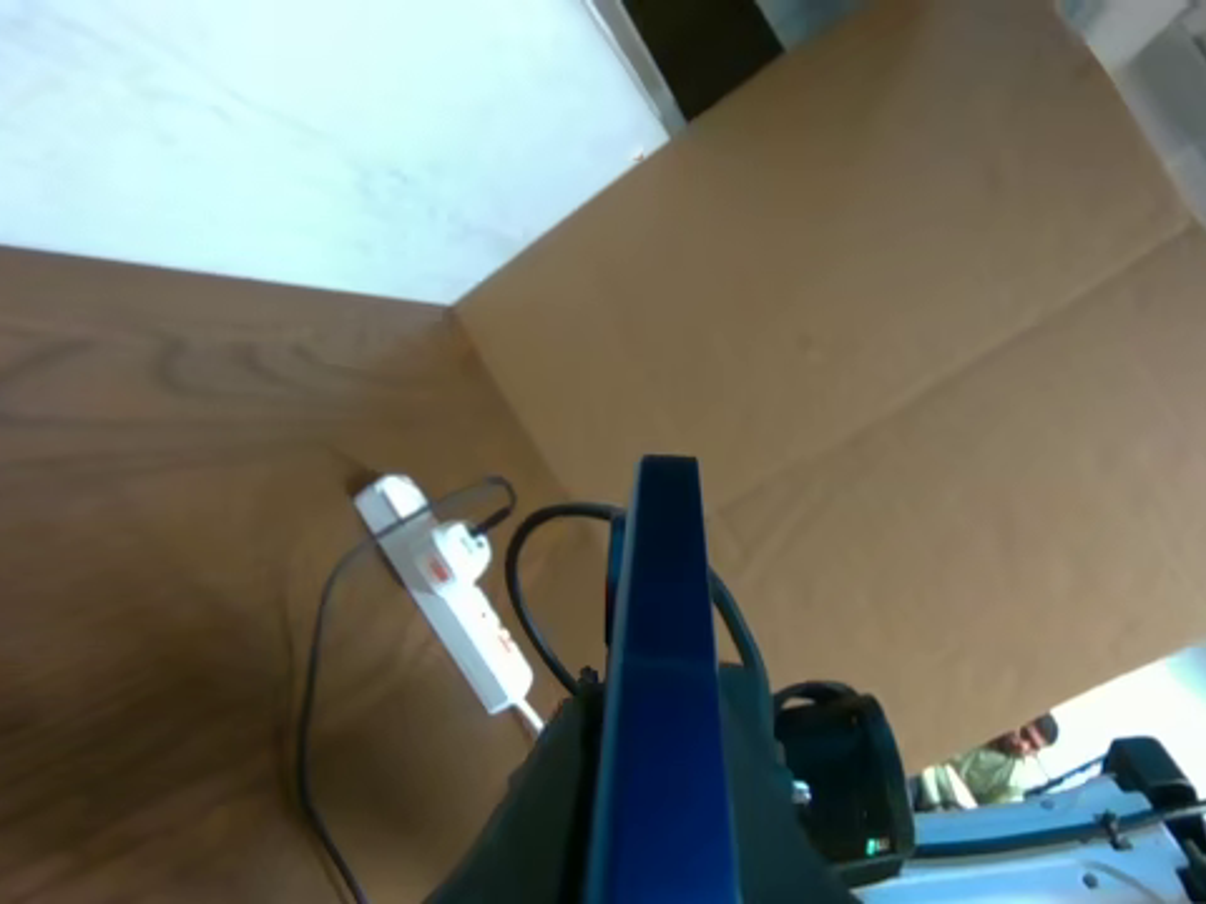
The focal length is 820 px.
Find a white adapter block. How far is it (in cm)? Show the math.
Position in the image: (438, 556)
Edge pixels: (389, 475), (526, 689)
Span in pixels = √((526 - 389)² + (689 - 475)²) = 254 px
True span ≈ 20.7 cm
Depth = focal length × true span / span in pixels = 820 × 20.7 / 254 = 66.8 cm
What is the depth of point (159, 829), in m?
0.37
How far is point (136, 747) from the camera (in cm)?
38.2
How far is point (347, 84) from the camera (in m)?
0.53
